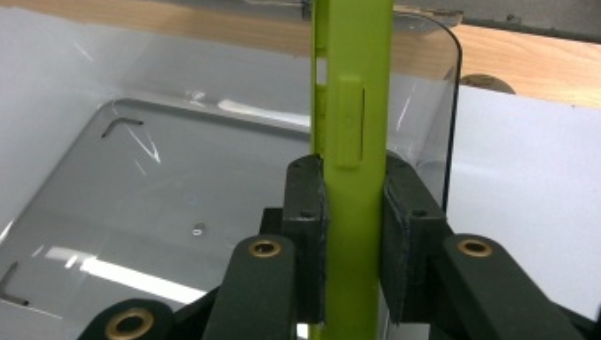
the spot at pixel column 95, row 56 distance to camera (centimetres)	31.3
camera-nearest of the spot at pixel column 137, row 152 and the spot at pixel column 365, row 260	spot at pixel column 365, row 260
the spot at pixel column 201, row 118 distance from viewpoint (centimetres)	27.0
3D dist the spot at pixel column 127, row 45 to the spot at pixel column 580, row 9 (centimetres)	148.4
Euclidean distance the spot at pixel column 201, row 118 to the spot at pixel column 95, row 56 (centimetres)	11.9
